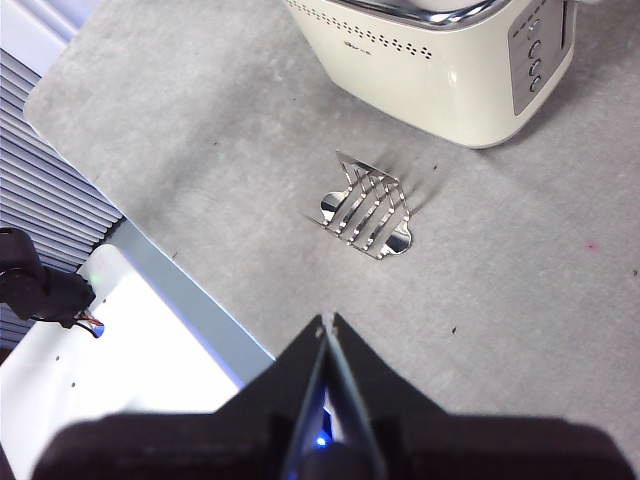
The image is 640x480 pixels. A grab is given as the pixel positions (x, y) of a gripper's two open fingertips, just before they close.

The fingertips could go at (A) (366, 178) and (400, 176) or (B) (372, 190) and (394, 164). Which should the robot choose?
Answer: B

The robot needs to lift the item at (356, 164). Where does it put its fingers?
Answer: [[373, 187], [391, 166]]

